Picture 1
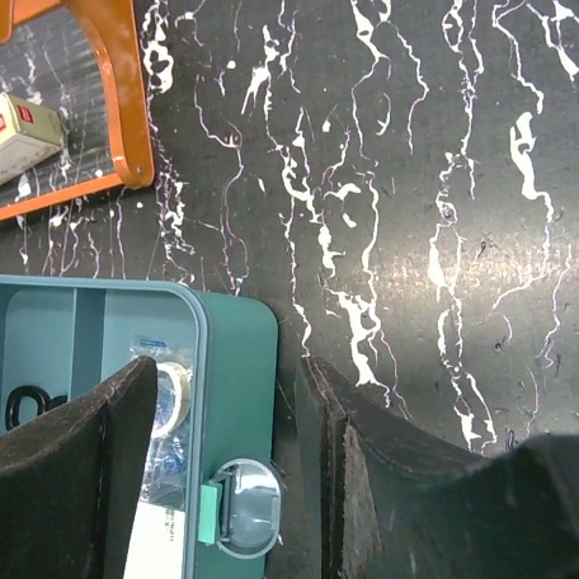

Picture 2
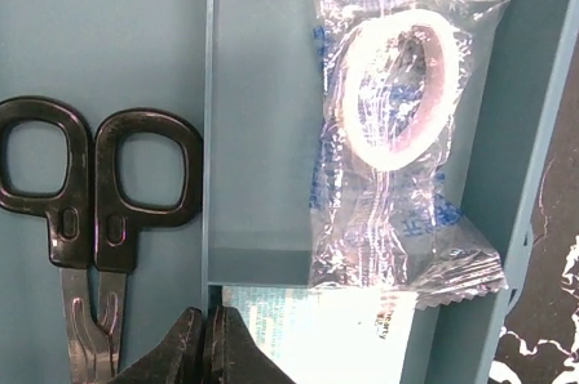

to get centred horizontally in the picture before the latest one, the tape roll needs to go right.
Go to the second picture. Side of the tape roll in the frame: right.
